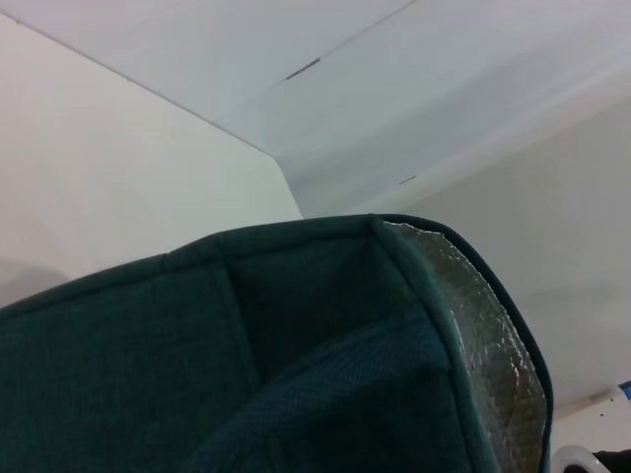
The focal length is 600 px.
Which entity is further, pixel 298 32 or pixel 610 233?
pixel 610 233

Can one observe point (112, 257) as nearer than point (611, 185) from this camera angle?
Yes

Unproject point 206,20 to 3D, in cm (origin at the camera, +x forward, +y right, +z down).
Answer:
(49.5, -8.4, -18.0)

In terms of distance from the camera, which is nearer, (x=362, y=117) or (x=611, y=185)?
(x=362, y=117)

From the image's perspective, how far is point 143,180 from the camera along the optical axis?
1.551 feet

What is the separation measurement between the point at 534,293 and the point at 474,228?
0.712ft

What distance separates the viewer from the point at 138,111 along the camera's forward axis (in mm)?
524

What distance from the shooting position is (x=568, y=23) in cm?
80.8

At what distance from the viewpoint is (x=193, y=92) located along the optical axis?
59.6 centimetres

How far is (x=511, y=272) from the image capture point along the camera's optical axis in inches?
59.02

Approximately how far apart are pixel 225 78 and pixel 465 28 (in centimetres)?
29.6

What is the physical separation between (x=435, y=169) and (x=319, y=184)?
0.349m

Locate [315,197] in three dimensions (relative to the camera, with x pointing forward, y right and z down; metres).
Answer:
(1.137, 0.011, -0.080)

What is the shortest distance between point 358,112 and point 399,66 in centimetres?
10.6

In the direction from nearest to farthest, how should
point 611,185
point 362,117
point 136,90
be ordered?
point 136,90 < point 362,117 < point 611,185

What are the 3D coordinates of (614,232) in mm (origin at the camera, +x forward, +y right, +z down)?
(1447, 728, -18)

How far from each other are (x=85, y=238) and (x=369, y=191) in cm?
93.7

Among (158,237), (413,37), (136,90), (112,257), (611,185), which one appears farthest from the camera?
(611,185)

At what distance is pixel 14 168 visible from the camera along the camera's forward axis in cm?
33.9

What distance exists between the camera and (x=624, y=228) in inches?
56.74

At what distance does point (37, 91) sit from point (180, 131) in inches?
7.97

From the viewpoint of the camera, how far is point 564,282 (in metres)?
1.482

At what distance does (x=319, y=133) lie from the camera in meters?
0.837
